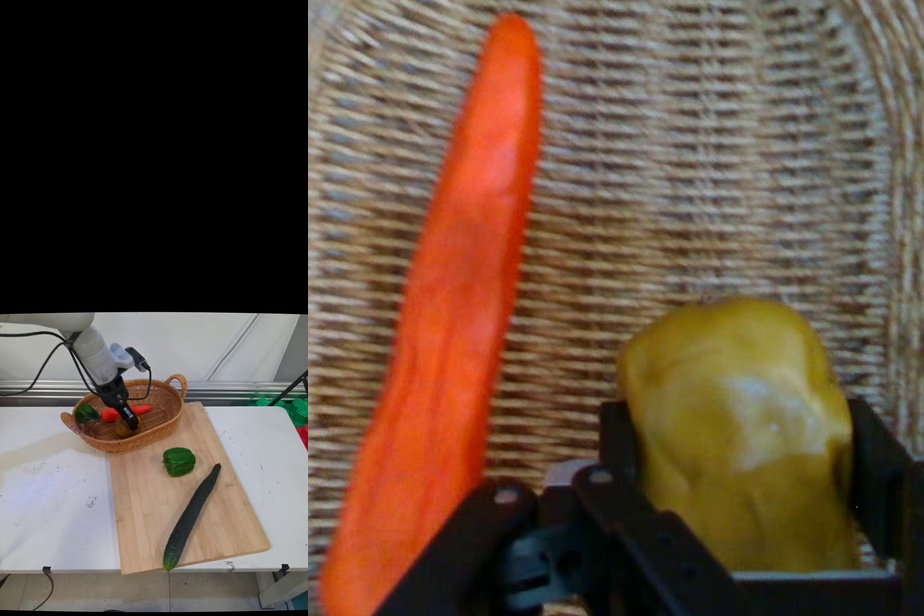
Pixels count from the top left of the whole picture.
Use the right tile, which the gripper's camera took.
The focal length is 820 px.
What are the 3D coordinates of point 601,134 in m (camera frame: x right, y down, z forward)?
(-0.004, -0.051, 0.241)

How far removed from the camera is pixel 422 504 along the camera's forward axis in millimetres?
208

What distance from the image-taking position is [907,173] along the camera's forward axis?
0.764ft

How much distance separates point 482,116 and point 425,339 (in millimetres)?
62

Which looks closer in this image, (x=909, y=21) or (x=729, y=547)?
(x=729, y=547)

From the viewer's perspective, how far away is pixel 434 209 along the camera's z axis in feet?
0.721

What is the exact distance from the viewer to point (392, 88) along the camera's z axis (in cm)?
24.1

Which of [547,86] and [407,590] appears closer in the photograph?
[407,590]

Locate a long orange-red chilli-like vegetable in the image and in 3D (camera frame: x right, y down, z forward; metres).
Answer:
(453,344), at (-0.043, 0.010, 0.214)

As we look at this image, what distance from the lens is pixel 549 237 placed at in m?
0.241

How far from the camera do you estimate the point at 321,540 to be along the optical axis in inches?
9.54

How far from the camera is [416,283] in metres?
0.216

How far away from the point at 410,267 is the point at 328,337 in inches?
1.27

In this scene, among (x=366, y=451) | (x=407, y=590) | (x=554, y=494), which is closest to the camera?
(x=407, y=590)

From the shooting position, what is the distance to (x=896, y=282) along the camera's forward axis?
23.3cm

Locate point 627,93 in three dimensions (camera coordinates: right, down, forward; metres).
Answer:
(0.004, -0.063, 0.240)

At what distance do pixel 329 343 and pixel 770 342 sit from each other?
5.47 inches

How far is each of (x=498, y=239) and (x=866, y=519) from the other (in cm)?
11.6
